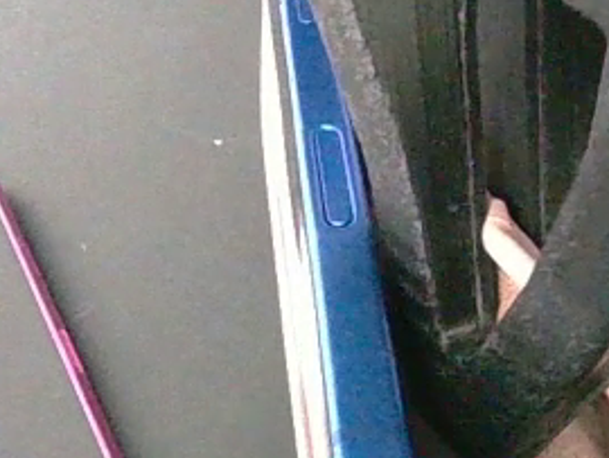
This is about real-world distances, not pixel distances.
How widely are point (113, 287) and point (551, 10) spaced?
17.2 cm

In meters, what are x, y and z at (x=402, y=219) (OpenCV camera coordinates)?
(0.011, -0.001, 0.094)

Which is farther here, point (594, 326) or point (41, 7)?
point (41, 7)

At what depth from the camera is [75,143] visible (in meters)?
0.291

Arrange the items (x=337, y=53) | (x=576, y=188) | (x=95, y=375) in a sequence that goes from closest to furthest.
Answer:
(x=576, y=188), (x=337, y=53), (x=95, y=375)

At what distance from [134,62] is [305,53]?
202mm

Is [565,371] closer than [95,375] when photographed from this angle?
Yes

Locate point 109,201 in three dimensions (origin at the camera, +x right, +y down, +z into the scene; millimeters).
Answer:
(-57, -8, 266)

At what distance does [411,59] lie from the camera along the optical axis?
0.285 feet

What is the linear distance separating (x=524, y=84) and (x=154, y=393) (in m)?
0.143

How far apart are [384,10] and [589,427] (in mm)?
47

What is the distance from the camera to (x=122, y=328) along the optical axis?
233 millimetres

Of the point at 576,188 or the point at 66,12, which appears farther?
the point at 66,12

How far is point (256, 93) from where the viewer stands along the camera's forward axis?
0.866 ft

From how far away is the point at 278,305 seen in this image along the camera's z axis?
21.3cm

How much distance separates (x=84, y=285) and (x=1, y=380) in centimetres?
3.3

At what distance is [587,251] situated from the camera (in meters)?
0.067

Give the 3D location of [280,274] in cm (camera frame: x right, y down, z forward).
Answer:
(-0.5, 1.1, 21.3)

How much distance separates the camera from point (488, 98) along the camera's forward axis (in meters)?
0.104

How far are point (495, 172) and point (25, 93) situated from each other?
0.832 ft

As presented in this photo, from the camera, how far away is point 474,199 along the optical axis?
9.5cm

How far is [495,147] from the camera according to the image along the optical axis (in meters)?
0.104

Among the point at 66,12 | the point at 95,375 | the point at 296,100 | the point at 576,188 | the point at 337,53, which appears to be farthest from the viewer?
the point at 66,12
